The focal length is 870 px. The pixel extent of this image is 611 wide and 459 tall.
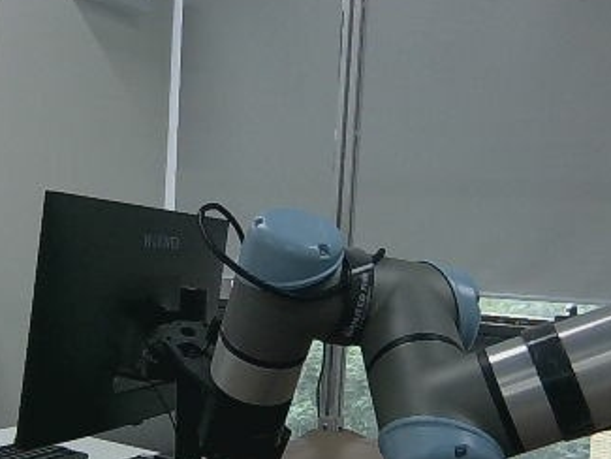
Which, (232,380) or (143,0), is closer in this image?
(232,380)

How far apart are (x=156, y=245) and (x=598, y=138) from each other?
1637mm

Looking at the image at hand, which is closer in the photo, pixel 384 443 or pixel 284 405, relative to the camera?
pixel 384 443

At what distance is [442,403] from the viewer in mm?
544

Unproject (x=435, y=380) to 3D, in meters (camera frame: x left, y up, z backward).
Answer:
(-0.082, -0.096, -0.554)

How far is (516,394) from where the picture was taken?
21.13 inches

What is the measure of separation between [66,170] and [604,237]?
1555 mm

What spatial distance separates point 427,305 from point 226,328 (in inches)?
6.15

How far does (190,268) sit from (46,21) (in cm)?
143.8

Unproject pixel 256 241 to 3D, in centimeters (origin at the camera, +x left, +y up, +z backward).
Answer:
(3.5, -0.9, -62.0)

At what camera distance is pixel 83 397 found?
1.110 meters

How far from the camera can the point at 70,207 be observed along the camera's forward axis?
41.32 inches

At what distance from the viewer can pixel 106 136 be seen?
2761 millimetres

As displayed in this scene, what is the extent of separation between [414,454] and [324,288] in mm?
144

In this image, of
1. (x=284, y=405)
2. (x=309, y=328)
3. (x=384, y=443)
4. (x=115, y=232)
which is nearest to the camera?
(x=384, y=443)

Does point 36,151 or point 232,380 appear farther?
point 36,151

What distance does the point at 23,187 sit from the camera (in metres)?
2.445

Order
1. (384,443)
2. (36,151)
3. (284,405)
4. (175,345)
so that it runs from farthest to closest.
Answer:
1. (36,151)
2. (175,345)
3. (284,405)
4. (384,443)

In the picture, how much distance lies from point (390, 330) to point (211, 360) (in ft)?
0.650

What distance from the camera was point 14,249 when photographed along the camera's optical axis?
7.938 ft

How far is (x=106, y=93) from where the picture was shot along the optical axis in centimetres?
275.5

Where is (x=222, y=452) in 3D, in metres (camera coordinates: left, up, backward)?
(0.067, -0.182, -0.701)

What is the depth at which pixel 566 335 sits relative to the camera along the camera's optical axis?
0.548 meters
